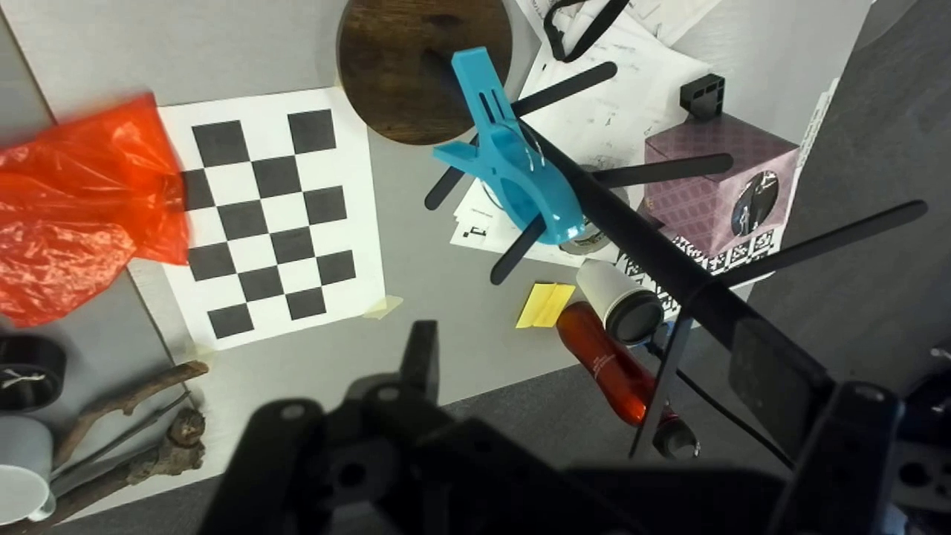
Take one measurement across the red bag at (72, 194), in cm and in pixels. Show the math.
Real span ≈ 13.9 cm
Opposite edges: (47, 129), (107, 285)
Span in pixels = √((107 - 47)² + (285 - 129)²) = 167 px
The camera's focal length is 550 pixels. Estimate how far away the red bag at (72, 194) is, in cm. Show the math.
Distance from the camera = focal length × real span / span in pixels = 550 × 13.9 / 167 = 45.8 cm
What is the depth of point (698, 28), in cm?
61.2
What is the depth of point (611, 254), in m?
0.77
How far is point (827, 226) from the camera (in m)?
2.33
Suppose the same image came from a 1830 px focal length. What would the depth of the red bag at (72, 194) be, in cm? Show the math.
Distance from the camera = focal length × real span / span in pixels = 1830 × 13.9 / 167 = 152.3 cm
